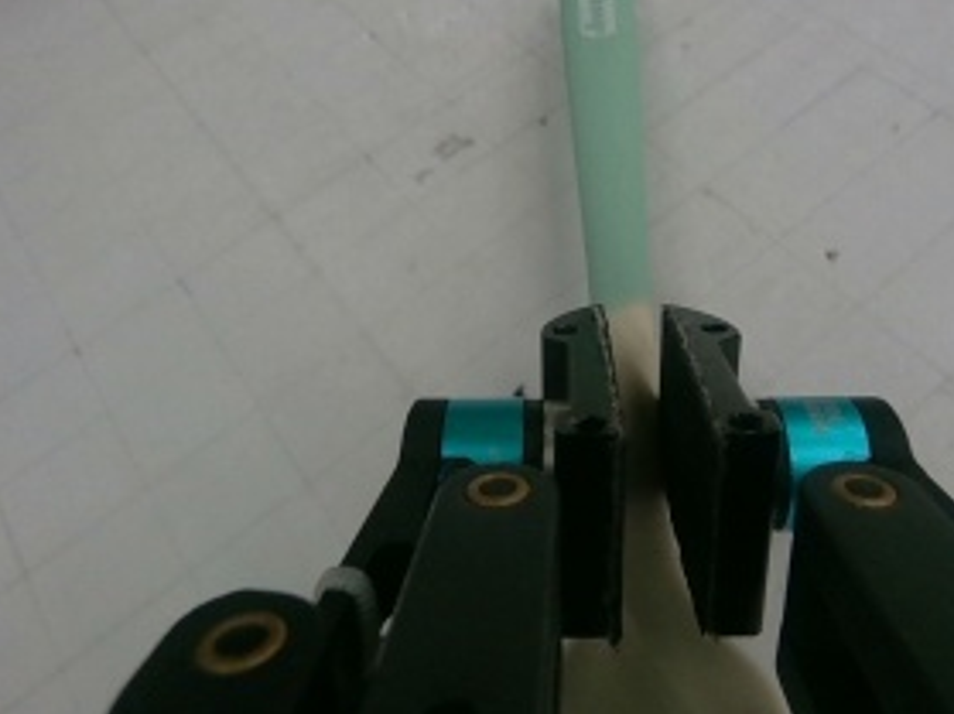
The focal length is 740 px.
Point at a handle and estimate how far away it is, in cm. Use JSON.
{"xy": [610, 155], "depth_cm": 14.7}
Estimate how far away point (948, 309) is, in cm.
12.8
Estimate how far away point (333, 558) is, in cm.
12.1
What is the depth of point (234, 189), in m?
0.166
